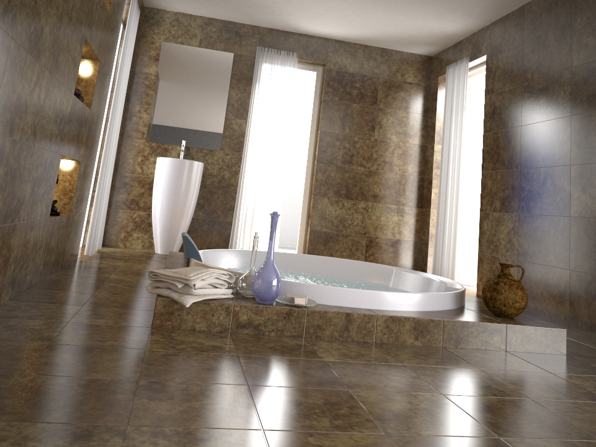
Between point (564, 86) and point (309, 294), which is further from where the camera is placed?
point (564, 86)

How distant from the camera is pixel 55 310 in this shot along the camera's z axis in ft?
8.29

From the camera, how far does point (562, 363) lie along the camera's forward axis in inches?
105

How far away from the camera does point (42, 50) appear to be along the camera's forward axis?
91.3 inches

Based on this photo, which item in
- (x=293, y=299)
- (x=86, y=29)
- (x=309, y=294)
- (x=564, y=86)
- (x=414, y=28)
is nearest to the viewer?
(x=293, y=299)

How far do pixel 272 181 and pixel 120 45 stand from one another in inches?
82.5

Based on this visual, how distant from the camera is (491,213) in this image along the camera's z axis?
4.74 meters

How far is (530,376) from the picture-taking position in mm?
2350

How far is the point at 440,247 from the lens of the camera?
553 cm

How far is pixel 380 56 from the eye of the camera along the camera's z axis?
19.4ft

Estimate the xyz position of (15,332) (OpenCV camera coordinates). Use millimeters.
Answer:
(-1044, 389, 2120)

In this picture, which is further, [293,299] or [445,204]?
[445,204]

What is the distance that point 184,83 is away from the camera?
5.48m

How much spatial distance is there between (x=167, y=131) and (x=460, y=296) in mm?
3505

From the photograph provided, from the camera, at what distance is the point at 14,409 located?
1.46 meters

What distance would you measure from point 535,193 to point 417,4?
1920 mm

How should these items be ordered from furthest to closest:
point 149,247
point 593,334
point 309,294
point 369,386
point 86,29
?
1. point 149,247
2. point 593,334
3. point 86,29
4. point 309,294
5. point 369,386

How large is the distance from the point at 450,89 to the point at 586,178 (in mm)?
2174

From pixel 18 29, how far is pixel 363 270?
10.1 ft

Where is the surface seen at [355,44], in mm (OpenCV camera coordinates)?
(662, -2025, 5851)

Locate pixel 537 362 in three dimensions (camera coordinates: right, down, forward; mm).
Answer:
(1080, 610, 2612)

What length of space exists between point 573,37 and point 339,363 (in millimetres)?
3039
